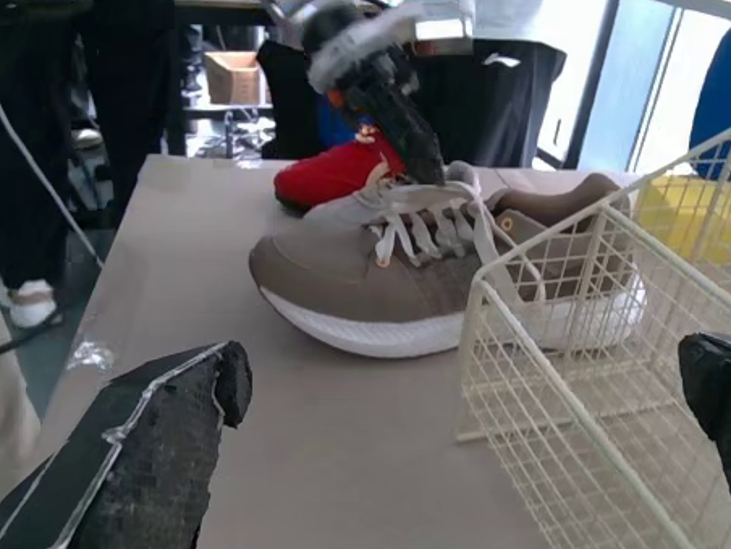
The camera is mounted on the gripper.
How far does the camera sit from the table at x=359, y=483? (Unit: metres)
0.327
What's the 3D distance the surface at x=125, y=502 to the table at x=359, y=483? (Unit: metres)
0.273
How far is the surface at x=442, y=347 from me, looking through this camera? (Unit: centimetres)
40.4
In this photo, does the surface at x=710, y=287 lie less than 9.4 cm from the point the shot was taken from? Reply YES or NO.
NO
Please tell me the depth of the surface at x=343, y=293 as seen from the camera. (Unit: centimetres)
39.5
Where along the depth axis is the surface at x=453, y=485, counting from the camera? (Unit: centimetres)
32.8
